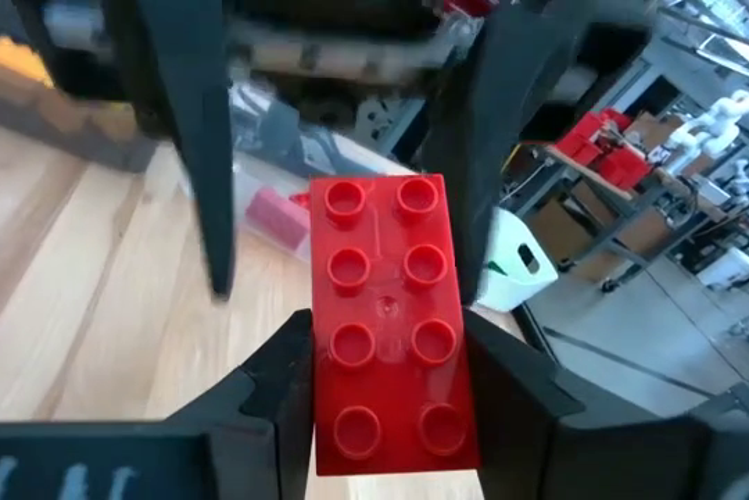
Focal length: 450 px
Query: Is the breadth of the red block @ (393,384) smaller than 2 inches?
a. No b. Yes
Result: b
Query: Work out how long the red block @ (393,384) is.
a. 4 inches b. 2 inches
Result: b
Query: Camera distance of the red block @ (393,384)?
a. 5 inches b. 9 inches c. 2 inches d. 3 inches
Result: d
